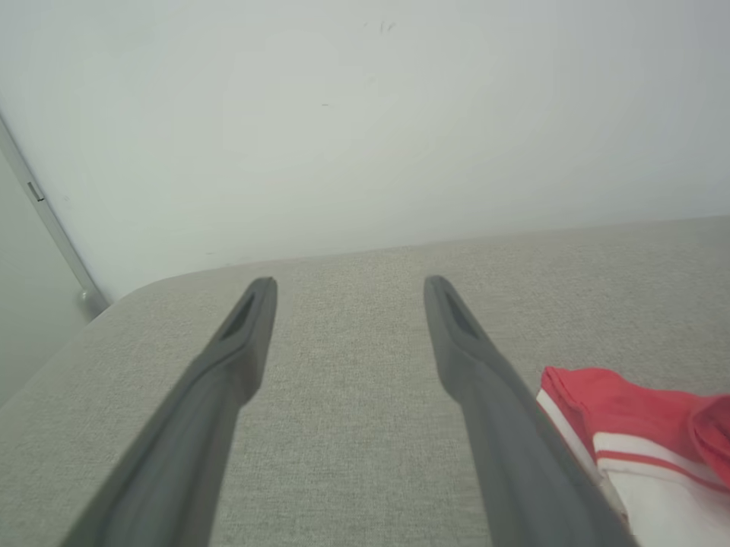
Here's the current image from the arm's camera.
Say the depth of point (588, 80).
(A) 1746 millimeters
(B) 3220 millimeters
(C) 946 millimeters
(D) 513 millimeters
D
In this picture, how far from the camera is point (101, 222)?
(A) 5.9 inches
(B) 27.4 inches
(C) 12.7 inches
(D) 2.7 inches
B
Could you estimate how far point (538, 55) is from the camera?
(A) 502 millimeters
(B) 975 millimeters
A
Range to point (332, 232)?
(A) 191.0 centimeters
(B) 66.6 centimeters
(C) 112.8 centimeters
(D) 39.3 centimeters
B
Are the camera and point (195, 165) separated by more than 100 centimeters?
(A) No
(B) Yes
A
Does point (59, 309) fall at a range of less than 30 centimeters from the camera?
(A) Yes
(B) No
B
